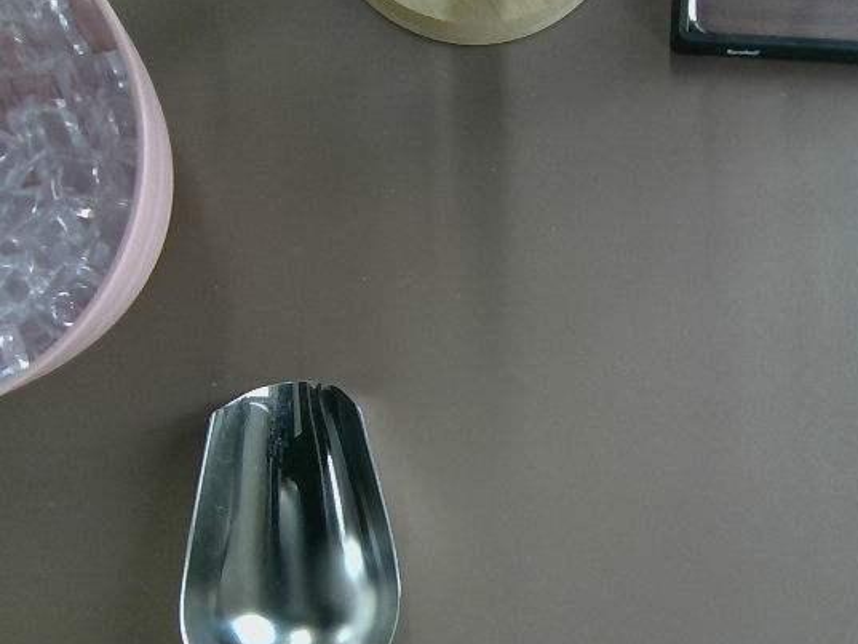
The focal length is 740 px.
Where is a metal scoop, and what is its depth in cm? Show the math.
Position in the image: (291, 545)
Endpoints: (182, 571), (398, 571)
Apparent size = 398 - 182 = 216 px
True size ~ 9.7 cm
Depth = focal length * true size / apparent size = 740 * 9.7 / 216 = 33.2 cm
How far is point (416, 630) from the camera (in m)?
0.371
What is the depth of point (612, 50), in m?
0.365
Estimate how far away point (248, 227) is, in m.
0.361
